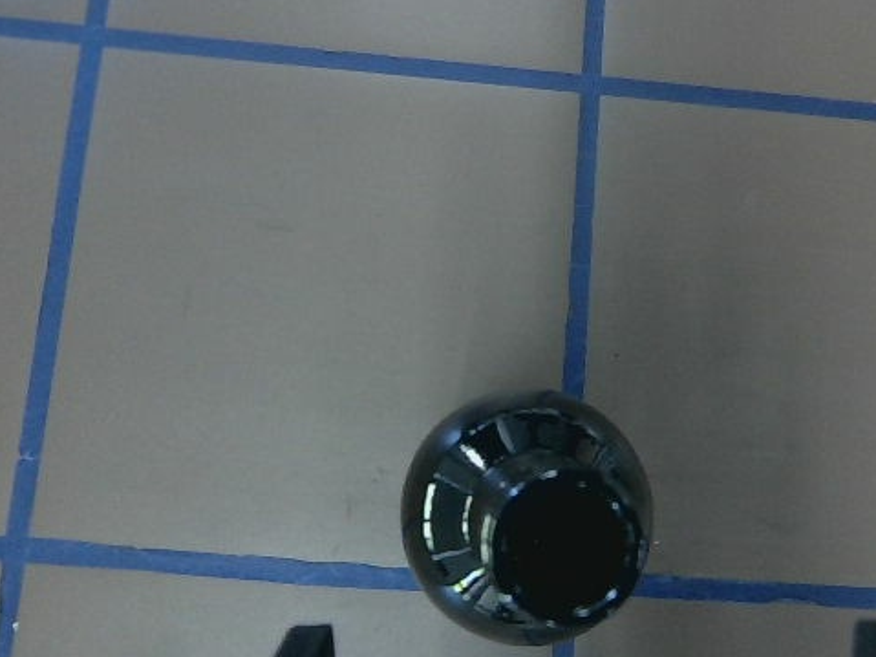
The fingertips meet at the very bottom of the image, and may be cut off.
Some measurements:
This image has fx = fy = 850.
[request] Align with the bottle: left or right?
[reply] left
[request] Does the hand have to go higher or lower in its camera image to point at the bottle?
[reply] up
